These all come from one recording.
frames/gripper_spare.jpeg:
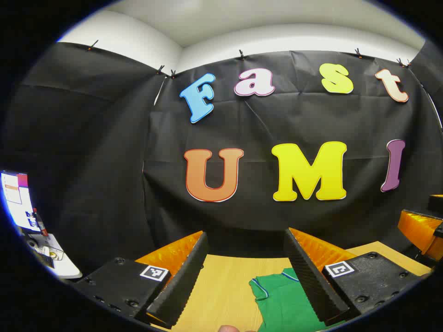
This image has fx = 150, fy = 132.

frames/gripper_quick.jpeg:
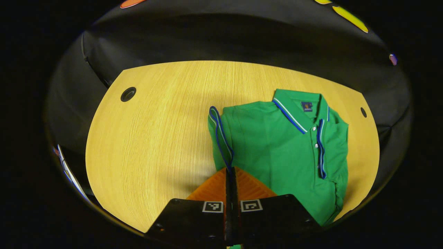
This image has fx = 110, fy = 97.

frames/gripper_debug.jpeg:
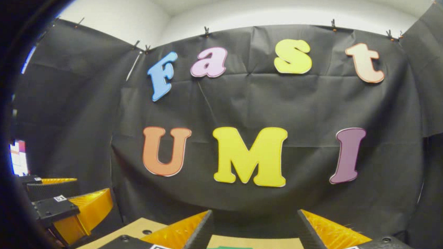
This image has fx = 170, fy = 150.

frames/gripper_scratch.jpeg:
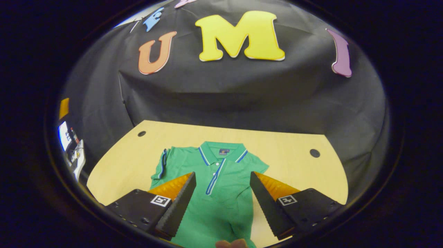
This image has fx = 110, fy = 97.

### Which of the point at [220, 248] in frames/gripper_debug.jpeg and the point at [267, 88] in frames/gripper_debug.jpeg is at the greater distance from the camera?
the point at [267, 88] in frames/gripper_debug.jpeg

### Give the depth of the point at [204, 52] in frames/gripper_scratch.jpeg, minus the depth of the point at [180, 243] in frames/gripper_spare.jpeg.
10.0 inches

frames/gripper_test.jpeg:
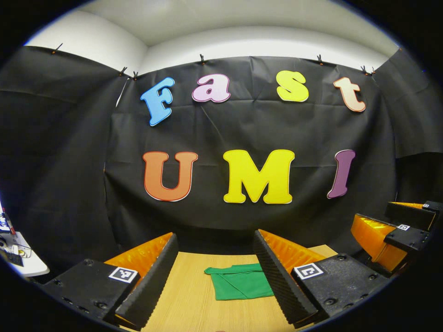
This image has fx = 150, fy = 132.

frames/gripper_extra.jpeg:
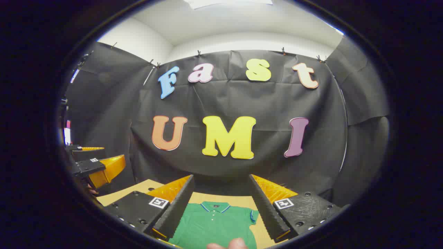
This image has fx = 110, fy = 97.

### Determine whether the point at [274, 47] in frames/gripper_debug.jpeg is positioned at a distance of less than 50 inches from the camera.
yes

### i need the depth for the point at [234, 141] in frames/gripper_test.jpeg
around 26.3 inches

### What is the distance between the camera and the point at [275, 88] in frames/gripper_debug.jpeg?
around 31.9 inches

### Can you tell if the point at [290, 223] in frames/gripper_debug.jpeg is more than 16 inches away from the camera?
yes

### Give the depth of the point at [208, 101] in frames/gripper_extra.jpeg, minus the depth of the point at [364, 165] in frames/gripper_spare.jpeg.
15.4 inches

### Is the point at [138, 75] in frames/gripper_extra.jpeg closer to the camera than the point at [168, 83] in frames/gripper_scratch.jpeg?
no

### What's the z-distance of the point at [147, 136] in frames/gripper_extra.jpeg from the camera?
around 30.9 inches

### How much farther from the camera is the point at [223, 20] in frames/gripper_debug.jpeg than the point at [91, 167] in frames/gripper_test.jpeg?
31.0 inches

